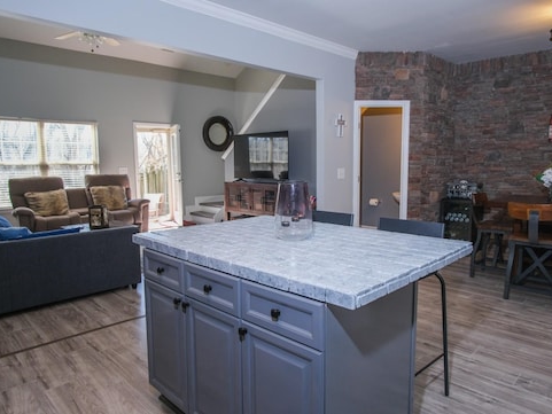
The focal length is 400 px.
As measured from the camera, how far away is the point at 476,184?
5.60m

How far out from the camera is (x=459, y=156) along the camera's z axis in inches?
229

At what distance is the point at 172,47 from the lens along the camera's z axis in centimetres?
331

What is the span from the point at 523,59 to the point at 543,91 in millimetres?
497

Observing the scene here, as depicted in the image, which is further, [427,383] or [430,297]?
[430,297]

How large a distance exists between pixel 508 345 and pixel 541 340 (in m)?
0.29

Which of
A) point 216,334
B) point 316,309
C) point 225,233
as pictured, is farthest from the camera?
point 225,233

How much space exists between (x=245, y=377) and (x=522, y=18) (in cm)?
424

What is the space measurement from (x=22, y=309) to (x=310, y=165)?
161 inches

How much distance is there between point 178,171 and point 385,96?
442 cm

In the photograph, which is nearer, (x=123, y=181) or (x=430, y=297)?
(x=430, y=297)

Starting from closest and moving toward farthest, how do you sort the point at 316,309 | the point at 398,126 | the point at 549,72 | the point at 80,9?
the point at 316,309, the point at 80,9, the point at 549,72, the point at 398,126

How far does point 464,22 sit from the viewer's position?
13.0 feet

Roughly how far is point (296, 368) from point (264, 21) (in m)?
3.38

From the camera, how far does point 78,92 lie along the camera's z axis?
22.9ft

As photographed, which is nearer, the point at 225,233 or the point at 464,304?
the point at 225,233

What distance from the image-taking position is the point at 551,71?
16.3ft

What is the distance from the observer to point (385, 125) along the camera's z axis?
6.69m

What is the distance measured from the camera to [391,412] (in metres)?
1.73

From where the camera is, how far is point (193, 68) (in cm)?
810

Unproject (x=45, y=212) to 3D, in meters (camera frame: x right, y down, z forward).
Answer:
(-3.53, 0.09, 6.28)

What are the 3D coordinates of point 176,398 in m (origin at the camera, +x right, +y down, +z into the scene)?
(-0.50, 0.96, 2.03)

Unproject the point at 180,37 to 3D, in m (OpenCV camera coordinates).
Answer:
(-0.77, -1.38, 3.30)
